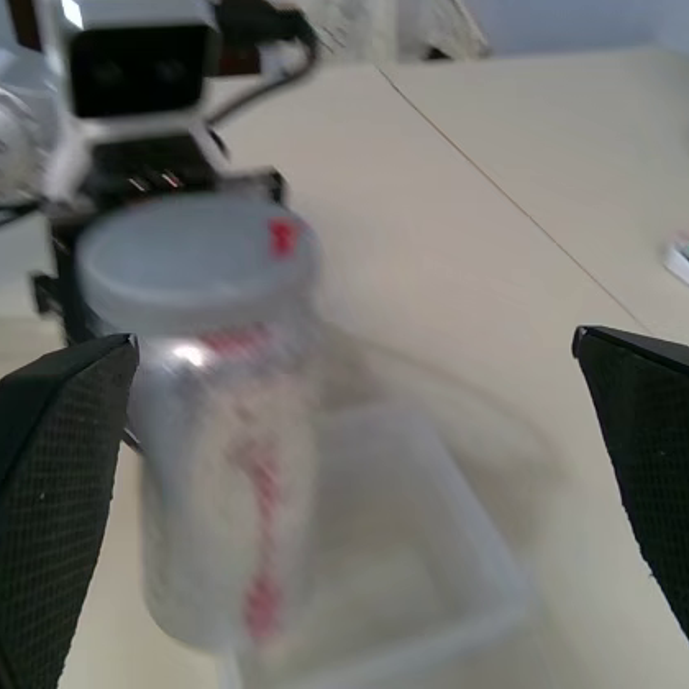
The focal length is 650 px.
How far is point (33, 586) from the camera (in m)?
0.065
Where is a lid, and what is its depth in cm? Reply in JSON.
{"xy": [176, 266], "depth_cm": 13.5}
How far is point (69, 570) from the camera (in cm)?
7.3
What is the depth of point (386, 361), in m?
0.380
